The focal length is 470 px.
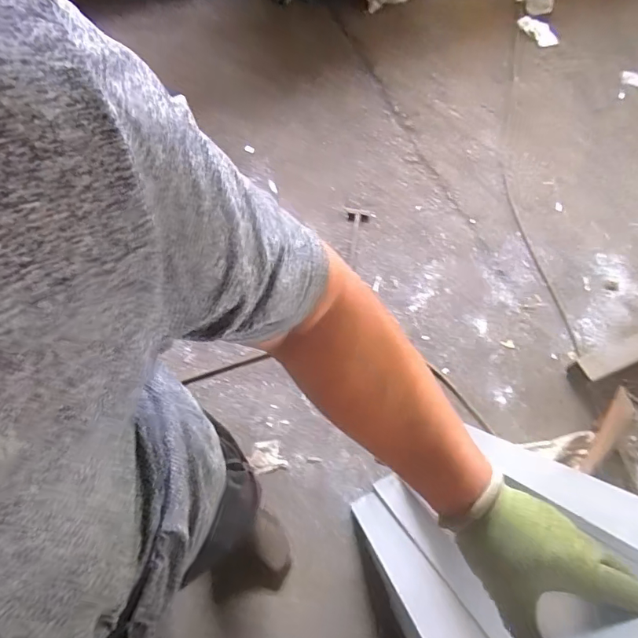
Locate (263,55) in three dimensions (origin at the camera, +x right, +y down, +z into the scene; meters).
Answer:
(-0.234, -1.155, 2.081)

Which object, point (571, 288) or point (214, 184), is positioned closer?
point (214, 184)

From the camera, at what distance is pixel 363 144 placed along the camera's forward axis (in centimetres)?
184.6

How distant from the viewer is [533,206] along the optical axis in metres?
1.631

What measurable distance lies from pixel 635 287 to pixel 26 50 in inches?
68.85

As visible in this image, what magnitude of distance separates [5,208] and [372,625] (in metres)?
1.275

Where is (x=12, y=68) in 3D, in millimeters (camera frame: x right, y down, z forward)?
(-109, -90, 178)

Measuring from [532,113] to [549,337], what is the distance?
0.948 m

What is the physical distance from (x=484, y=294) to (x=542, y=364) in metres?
0.290

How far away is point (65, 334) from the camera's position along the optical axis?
0.225 metres

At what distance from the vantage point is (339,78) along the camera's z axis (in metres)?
2.071

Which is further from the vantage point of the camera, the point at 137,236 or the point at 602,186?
the point at 602,186

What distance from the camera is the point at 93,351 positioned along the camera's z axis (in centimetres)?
24.0

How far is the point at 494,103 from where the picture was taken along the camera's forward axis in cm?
182.0

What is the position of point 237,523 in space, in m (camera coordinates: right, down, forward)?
(-0.116, 0.300, 0.703)

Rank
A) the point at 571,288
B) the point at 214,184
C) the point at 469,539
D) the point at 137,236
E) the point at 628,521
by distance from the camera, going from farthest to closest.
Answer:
1. the point at 571,288
2. the point at 628,521
3. the point at 469,539
4. the point at 214,184
5. the point at 137,236

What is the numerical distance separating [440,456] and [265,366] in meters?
1.111

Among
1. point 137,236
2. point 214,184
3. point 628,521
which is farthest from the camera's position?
point 628,521

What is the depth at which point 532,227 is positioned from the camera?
1595 mm

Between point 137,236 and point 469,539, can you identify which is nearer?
point 137,236

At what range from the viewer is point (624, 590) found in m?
0.353

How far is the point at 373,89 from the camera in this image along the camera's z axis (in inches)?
78.26

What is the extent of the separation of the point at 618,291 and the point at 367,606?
4.046 ft
